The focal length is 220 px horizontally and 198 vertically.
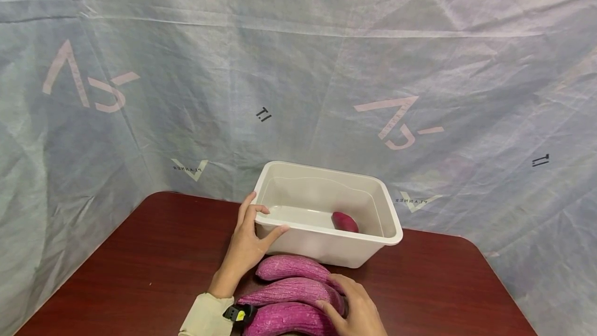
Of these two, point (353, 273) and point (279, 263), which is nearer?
point (279, 263)

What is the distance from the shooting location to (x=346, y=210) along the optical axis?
2.233 ft

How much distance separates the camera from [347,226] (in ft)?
2.03

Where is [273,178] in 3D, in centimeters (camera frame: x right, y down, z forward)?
(-6.9, 3.2, 61.9)

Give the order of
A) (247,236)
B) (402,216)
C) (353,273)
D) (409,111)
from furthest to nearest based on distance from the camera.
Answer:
(402,216), (353,273), (409,111), (247,236)

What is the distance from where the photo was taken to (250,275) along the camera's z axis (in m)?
0.50

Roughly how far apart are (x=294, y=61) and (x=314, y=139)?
7.62 inches

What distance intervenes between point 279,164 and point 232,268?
11.69 inches

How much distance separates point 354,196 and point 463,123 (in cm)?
31.7

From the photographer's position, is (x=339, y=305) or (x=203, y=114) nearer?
(x=339, y=305)

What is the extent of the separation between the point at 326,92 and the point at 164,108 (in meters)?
0.34

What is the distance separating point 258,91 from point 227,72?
0.236 ft

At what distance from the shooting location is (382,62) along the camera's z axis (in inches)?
14.91

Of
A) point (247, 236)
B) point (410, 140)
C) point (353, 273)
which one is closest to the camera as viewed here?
point (247, 236)

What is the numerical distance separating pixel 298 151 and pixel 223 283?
0.35m

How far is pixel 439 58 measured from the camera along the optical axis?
36.8 centimetres

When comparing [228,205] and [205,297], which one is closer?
[205,297]

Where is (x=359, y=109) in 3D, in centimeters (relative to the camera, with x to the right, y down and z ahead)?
(12.2, -13.2, 44.9)

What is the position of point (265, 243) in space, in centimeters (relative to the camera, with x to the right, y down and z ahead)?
(-5.9, 15.0, 39.9)

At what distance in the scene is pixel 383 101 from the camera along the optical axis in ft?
1.43

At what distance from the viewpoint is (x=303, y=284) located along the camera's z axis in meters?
0.45

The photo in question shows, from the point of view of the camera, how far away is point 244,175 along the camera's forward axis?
24.45 inches

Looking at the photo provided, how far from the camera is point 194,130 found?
50.6 centimetres
